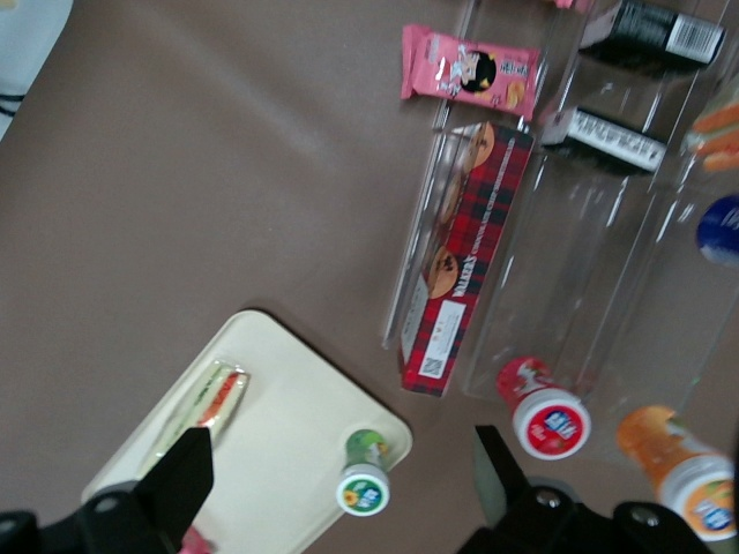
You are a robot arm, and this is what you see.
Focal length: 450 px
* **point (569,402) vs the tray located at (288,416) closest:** Point (569,402).
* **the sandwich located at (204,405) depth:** 503 millimetres.
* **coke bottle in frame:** No.
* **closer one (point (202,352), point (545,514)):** Point (545,514).
